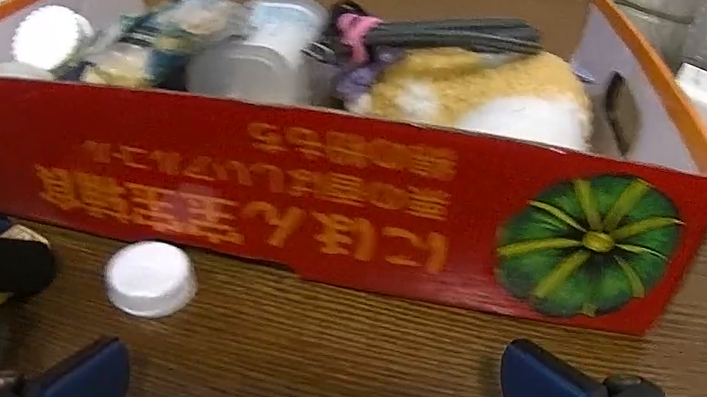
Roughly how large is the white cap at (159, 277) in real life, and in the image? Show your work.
True size ≈ 3.1 cm
Edges: (106, 288), (193, 271)
Apparent size = √((193 − 106)² + (288 − 271)²) = 89 px
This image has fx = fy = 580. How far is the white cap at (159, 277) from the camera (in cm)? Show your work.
Distance = focal length × true size / apparent size = 580 × 3.1 / 89 = 20.2 cm
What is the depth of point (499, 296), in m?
0.183
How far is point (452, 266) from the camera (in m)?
0.180
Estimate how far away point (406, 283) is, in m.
0.191
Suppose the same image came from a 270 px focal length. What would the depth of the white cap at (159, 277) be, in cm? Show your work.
Distance = focal length × true size / apparent size = 270 × 3.1 / 89 = 9.4 cm
